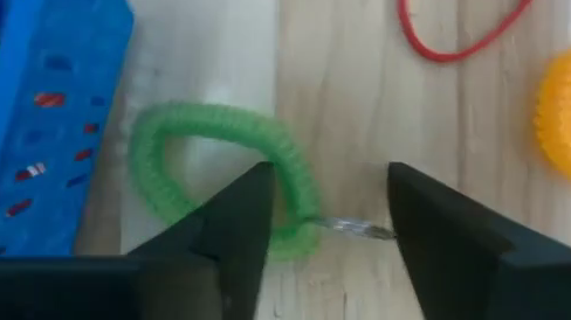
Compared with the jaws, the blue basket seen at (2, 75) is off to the left.
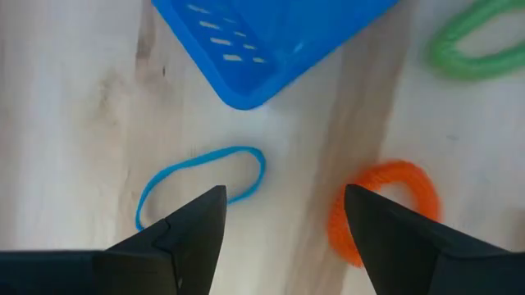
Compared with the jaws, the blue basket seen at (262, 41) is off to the left.
